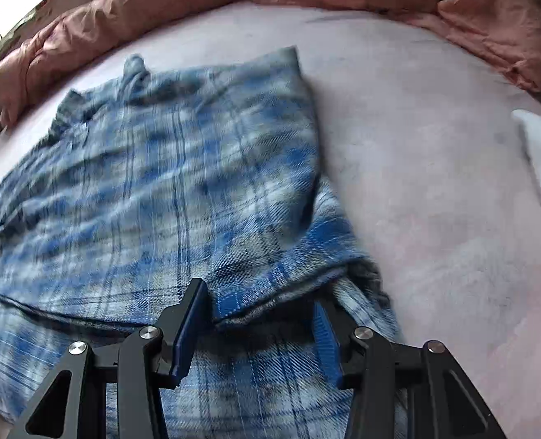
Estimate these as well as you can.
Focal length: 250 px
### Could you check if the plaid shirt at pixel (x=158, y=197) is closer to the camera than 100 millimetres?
no

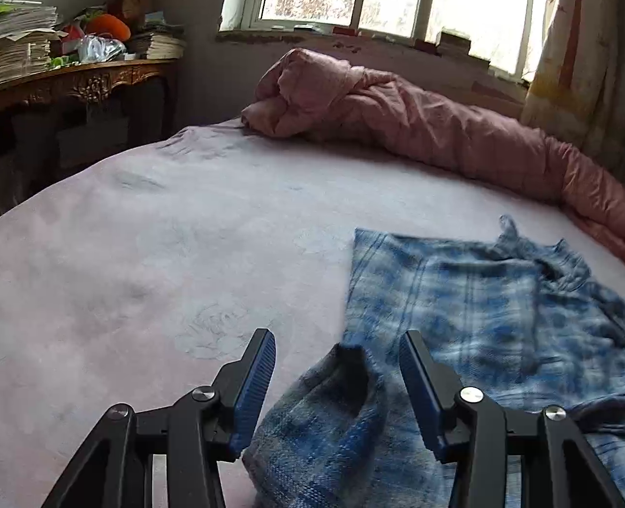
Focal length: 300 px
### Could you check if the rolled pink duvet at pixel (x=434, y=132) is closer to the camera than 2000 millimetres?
yes

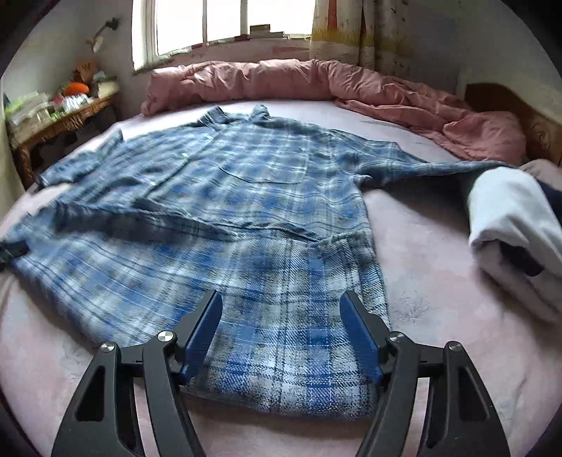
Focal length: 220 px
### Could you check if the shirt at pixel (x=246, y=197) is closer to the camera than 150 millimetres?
no

